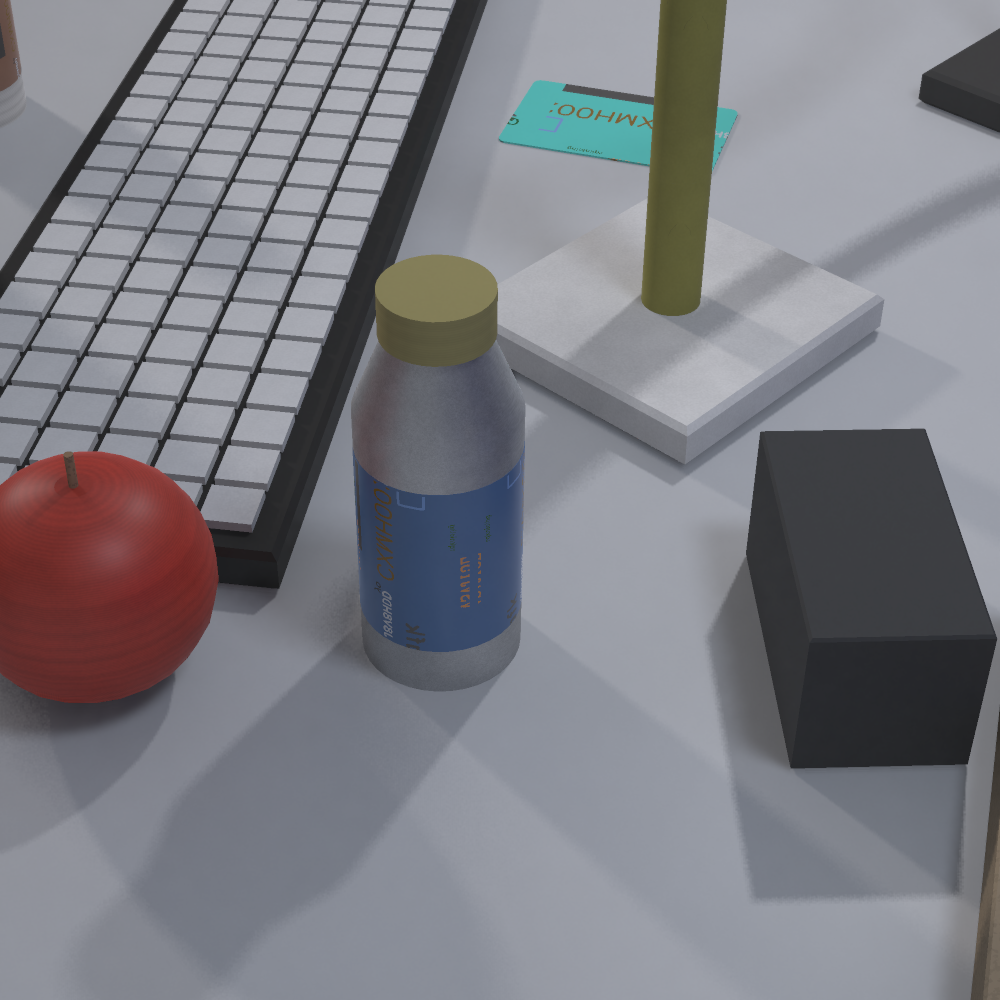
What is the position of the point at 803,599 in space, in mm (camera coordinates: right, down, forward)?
(77, 25, 490)

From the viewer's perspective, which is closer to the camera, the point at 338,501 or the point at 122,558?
the point at 122,558

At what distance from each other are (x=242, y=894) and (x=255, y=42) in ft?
1.422

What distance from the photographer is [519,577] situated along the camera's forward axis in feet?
1.724

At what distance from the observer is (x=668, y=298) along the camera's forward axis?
64.1 centimetres

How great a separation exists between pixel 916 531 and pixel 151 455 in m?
0.228

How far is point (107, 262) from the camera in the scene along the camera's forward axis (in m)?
0.664

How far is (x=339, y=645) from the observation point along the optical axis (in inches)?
21.41

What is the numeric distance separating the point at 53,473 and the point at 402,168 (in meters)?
0.260

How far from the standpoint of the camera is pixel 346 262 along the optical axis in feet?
2.184

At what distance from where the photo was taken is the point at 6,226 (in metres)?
0.714

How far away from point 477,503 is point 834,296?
0.704 ft

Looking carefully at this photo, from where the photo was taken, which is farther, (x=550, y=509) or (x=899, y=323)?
(x=899, y=323)

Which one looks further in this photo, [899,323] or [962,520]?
[899,323]

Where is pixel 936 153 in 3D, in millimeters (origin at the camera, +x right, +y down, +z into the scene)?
(171, -136, 762)

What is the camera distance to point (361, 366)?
0.648m

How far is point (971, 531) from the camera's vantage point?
1.917 ft
